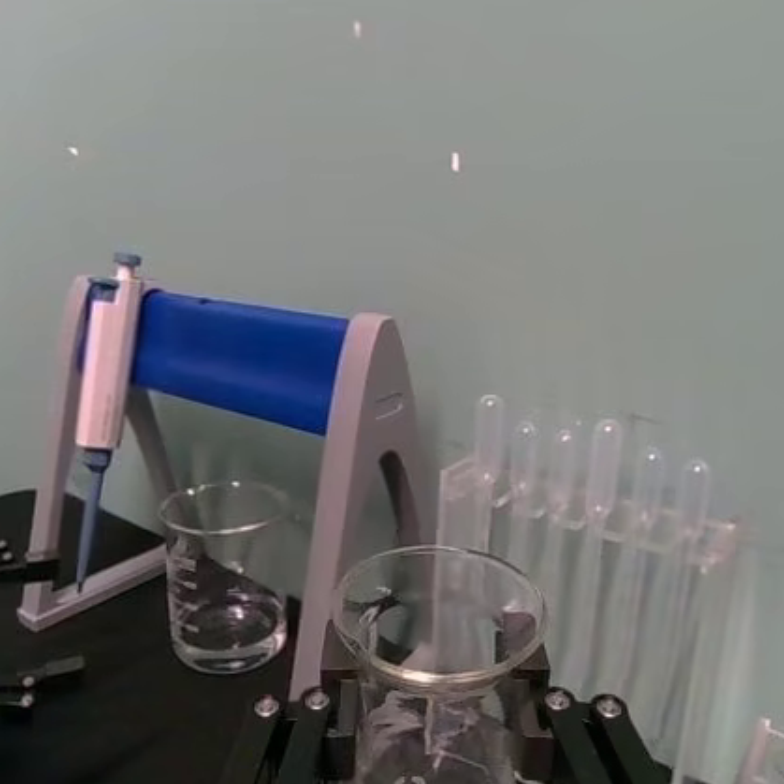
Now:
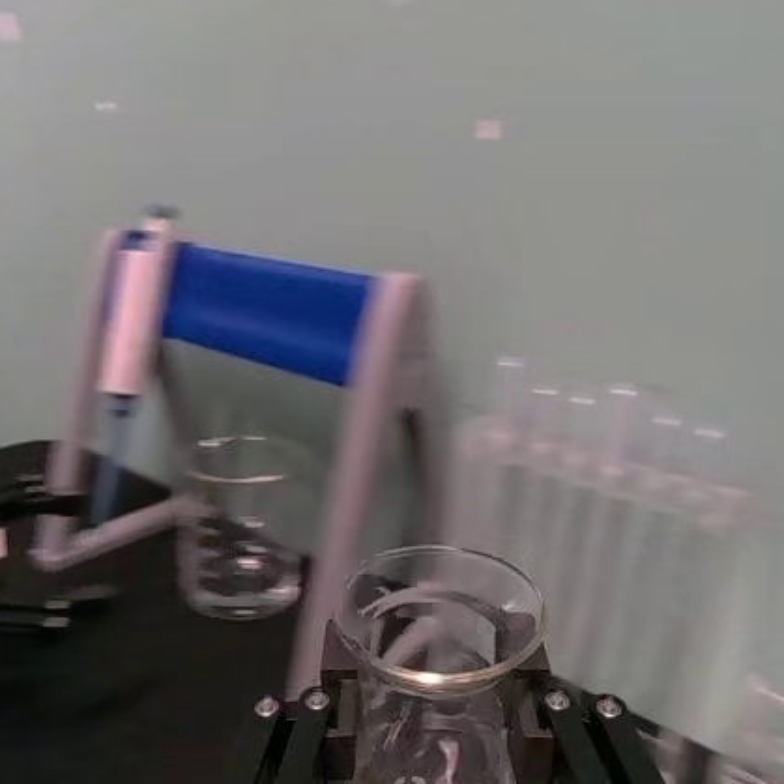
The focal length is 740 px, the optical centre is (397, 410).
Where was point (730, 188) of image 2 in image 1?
[705, 214]
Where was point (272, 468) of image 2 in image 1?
[253, 515]
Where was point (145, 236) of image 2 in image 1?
[113, 286]
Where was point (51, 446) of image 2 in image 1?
[35, 498]
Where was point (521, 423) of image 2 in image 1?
[504, 463]
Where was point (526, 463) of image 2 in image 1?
[512, 504]
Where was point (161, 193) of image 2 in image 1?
[129, 241]
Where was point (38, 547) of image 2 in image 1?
[19, 606]
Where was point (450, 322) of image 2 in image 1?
[429, 360]
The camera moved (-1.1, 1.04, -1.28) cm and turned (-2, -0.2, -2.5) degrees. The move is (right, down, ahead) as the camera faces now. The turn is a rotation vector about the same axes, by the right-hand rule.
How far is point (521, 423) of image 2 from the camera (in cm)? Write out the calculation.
In image 1: (504, 463)
Lens distortion: small
With the camera's turn undone = (504, 463) rotated by (2, 0.2, 2.5) degrees = (505, 442)
Shift in y = 442 - 423 = 19 px
Pixels from centre = 442 - 410 = 32 px
Depth = (focal length * move down - pixels from centre * move ahead) / shift = (740 * 1.04 - 32 * (-1.28)) / 19 = (769.6 - (-40.96)) / 19 = 810.56 / 19 = 42.7 cm
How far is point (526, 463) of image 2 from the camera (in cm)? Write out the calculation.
In image 1: (512, 504)
Lens distortion: small
With the camera's turn undone = (512, 504) rotated by (2, 0.2, 2.5) degrees = (511, 483)
Shift in y = 483 - 463 = 20 px
Pixels from centre = 483 - 410 = 73 px
Depth = (focal length * move down - pixels from centre * move ahead) / shift = (740 * 1.04 - 73 * (-1.28)) / 20 = (769.6 - (-93.44)) / 20 = 863.04 / 20 = 43.2 cm
